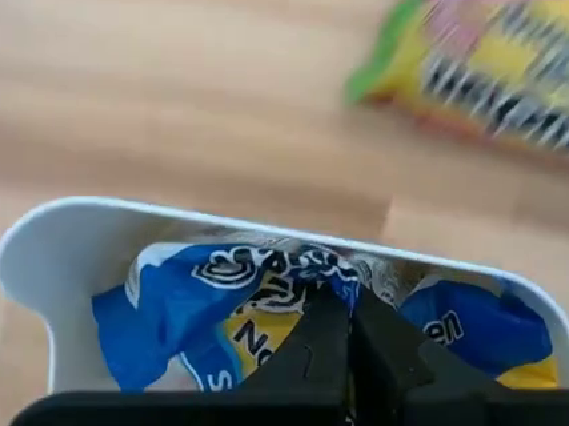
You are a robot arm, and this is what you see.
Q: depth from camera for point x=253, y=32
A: Approximately 6.9 inches.
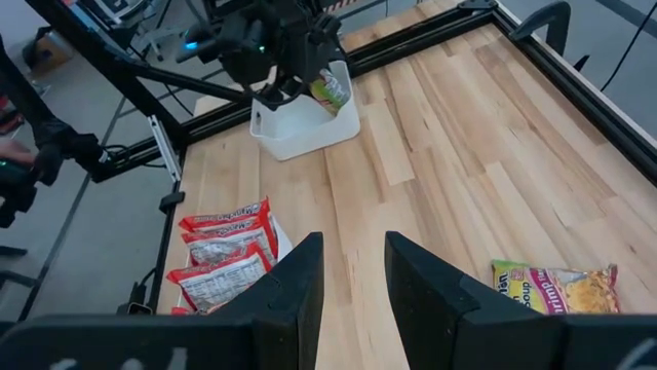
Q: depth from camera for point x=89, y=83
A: Approximately 151.7 inches.
